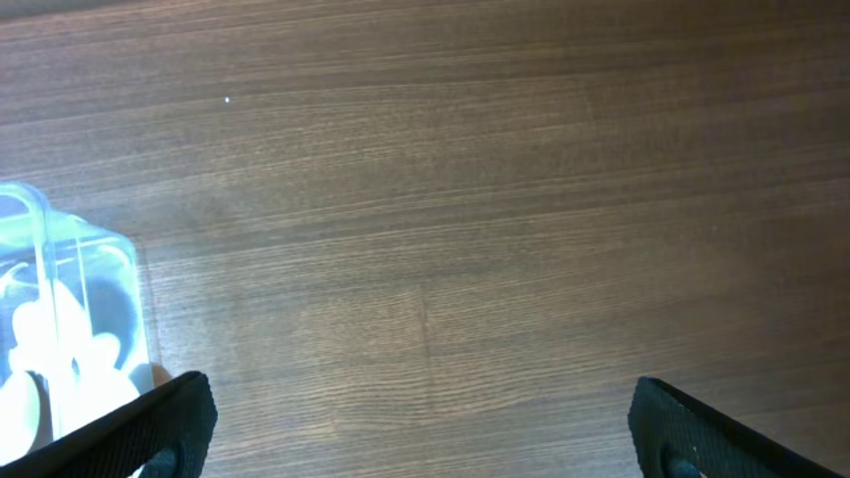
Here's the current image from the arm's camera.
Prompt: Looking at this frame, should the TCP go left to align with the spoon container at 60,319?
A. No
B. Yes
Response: B

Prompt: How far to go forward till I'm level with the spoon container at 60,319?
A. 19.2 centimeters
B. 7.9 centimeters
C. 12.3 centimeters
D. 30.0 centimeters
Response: A

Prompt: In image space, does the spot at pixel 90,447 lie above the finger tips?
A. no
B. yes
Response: A

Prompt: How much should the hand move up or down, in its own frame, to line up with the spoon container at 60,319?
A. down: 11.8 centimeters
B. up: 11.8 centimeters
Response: A

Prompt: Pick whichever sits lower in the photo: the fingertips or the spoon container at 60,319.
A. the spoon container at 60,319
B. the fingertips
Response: B

